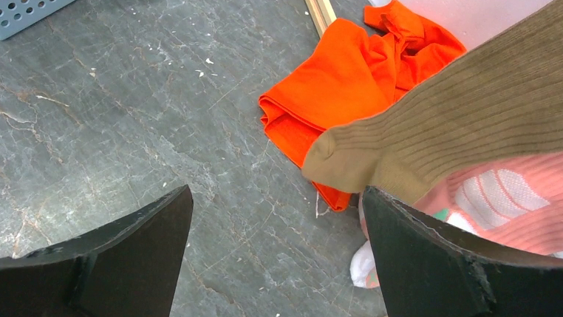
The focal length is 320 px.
Is the brown sock at [486, 111]'s pixel x-coordinate less than half the image width? no
Which side of the brown sock at [486, 111] would you tap to send it toward the middle of the picture, right or left? right
What sign is the pink sock at [516, 200]'s horizontal offset from centre if leftward counts as positive, negative or positive? negative
